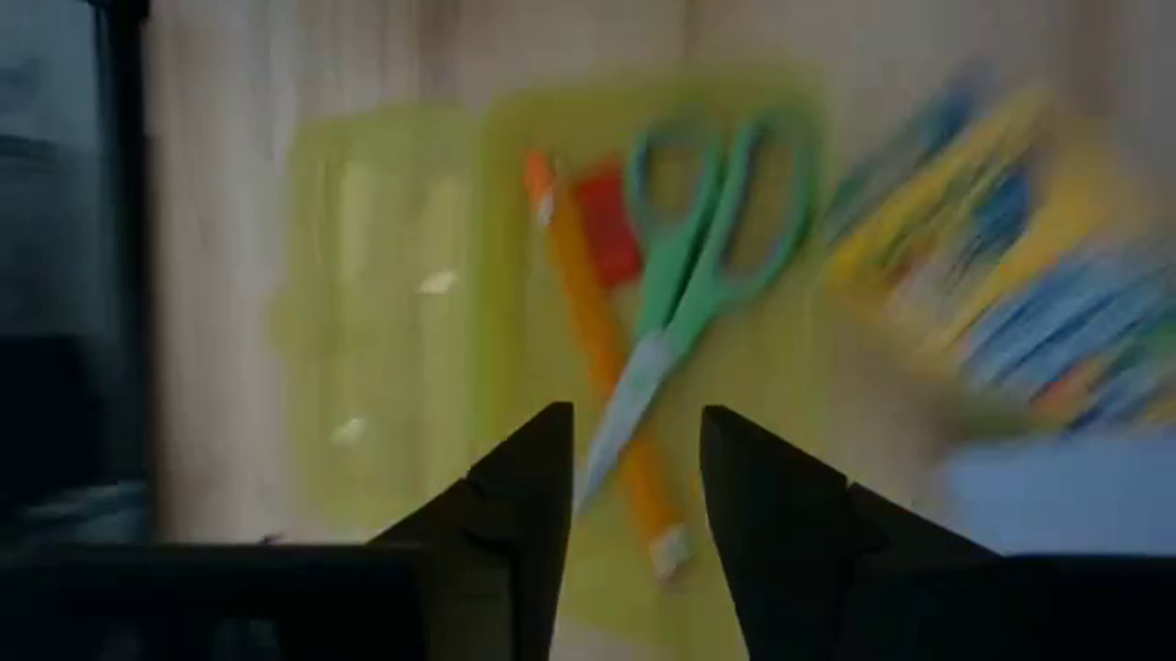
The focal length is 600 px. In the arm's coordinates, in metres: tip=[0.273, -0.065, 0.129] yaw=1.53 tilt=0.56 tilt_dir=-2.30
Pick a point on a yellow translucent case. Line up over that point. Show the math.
Yellow translucent case: pixel (377, 314)
Spot straight below the gripper: (773, 384)
Gap right in the image ≈ -0.205 m
Gap up in the image ≈ 0.032 m
Image right, in the arm's axes = (cos(yaw), sin(yaw)) = (cos(1.53), sin(1.53)) = (0.041, 0.999)
Image up, in the arm's axes = (-sin(yaw), cos(yaw)) = (-0.999, 0.041)
Move = gap right × image right + gap up × image up = -0.205 × (0.041, 0.999) + 0.032 × (-0.999, 0.041) = (-0.040, -0.203) m
New position = tip + move = (0.273, -0.065) + (-0.040, -0.203) = (0.233, -0.268) m
Length of the move = √((-0.040)² + (-0.203)²) = 0.207 m
Lined up before the move (within 0.02 m)? 0.207 ≥ 0.02, so no
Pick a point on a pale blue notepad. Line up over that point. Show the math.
Pale blue notepad: pixel (1064, 496)
Spot straight below the gripper: (773, 384)
Gap right in the image ≈ 0.087 m
Gap up in the image ≈ -0.028 m
Image right, in the arm's axes = (cos(yaw), sin(yaw)) = (cos(1.53), sin(1.53)) = (0.041, 0.999)
Image up, in the arm's axes = (-sin(yaw), cos(yaw)) = (-0.999, 0.041)
Move = gap right × image right + gap up × image up = 0.087 × (0.041, 0.999) + (-0.028) × (-0.999, 0.041) = (0.032, 0.086) m
New position = tip + move = (0.273, -0.065) + (0.032, 0.086) = (0.305, 0.021) m
Length of the move = √(0.032² + 0.086²) = 0.092 m
Lined up before the move (within 0.02 m)? 0.092 ≥ 0.02, so no
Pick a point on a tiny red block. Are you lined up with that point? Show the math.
Tiny red block: pixel (603, 219)
Spot straight below the gripper: (773, 384)
Gap right in the image ≈ -0.069 m
Gap up in the image ≈ 0.069 m
Image right, in the arm's axes = (cos(yaw), sin(yaw)) = (cos(1.53), sin(1.53)) = (0.041, 0.999)
Image up, in the arm's axes = (-sin(yaw), cos(yaw)) = (-0.999, 0.041)
Move = gap right × image right + gap up × image up = -0.069 × (0.041, 0.999) + 0.069 × (-0.999, 0.041) = (-0.072, -0.066) m
New position = tip + move = (0.273, -0.065) + (-0.072, -0.066) = (0.201, -0.131) m
Length of the move = √((-0.072)² + (-0.066)²) = 0.098 m
Lined up (within 0.02 m)? 0.098 ≥ 0.02, so no
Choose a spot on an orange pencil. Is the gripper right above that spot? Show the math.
Orange pencil: pixel (598, 358)
Spot straight below the gripper: (773, 384)
Gap right in the image ≈ -0.070 m
Gap up in the image ≈ 0.010 m
Image right, in the arm's axes = (cos(yaw), sin(yaw)) = (cos(1.53), sin(1.53)) = (0.041, 0.999)
Image up, in the arm's axes = (-sin(yaw), cos(yaw)) = (-0.999, 0.041)
Move = gap right × image right + gap up × image up = -0.070 × (0.041, 0.999) + 0.010 × (-0.999, 0.041) = (-0.013, -0.070) m
New position = tip + move = (0.273, -0.065) + (-0.013, -0.070) = (0.260, -0.135) m
Length of the move = √((-0.013)² + (-0.070)²) = 0.071 m
Lined up (within 0.02 m)? 0.071 ≥ 0.02, so no
